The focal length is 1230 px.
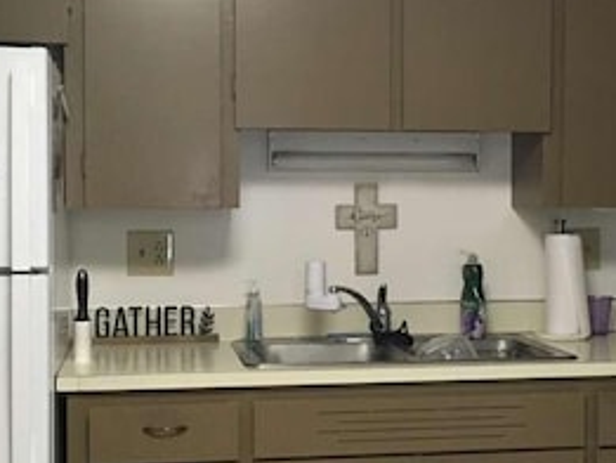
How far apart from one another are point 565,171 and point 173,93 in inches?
40.5

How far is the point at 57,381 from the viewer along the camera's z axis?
9.05ft

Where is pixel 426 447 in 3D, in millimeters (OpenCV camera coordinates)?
(278, 509, 2873)

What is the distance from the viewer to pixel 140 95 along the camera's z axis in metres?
3.07

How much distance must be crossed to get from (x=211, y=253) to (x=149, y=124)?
0.48 m

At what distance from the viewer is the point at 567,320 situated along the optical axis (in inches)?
132

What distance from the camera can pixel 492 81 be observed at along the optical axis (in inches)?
125

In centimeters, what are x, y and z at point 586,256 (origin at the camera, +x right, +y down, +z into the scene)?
(81, 7, 353)

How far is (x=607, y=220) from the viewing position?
3549 millimetres

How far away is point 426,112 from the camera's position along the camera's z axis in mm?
3167

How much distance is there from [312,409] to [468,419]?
1.22 ft

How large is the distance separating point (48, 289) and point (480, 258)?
4.46ft

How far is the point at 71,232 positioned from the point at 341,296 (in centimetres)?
74

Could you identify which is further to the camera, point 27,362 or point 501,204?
point 501,204

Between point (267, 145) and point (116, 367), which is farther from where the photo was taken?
point (267, 145)

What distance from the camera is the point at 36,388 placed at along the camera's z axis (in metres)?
2.59

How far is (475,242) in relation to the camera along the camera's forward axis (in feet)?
11.5

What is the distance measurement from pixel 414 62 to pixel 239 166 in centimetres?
53

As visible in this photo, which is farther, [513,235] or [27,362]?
[513,235]

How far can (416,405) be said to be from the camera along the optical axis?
2.86 meters

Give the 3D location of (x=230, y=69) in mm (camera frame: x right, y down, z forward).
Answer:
(-192, -403, 3106)
